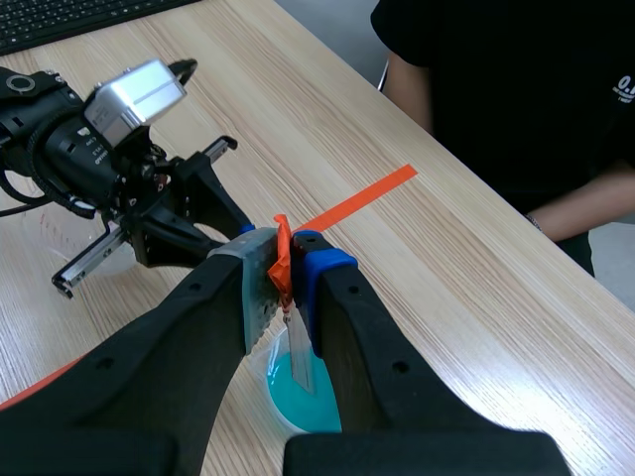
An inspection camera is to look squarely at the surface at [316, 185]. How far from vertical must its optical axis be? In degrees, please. 0 degrees
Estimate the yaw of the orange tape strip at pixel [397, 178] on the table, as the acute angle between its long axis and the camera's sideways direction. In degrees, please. 35 degrees
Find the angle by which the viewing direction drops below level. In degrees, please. 61 degrees
